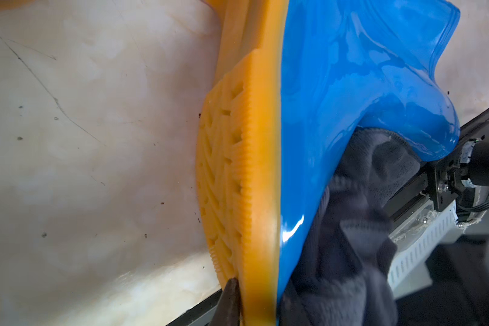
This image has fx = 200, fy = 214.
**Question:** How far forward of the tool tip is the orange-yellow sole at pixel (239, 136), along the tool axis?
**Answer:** 0.7 centimeters

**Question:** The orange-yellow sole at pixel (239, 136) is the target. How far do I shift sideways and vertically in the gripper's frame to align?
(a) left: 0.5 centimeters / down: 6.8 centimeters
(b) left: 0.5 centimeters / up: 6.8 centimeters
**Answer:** b

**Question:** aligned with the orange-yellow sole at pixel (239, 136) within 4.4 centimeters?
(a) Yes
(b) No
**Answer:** b

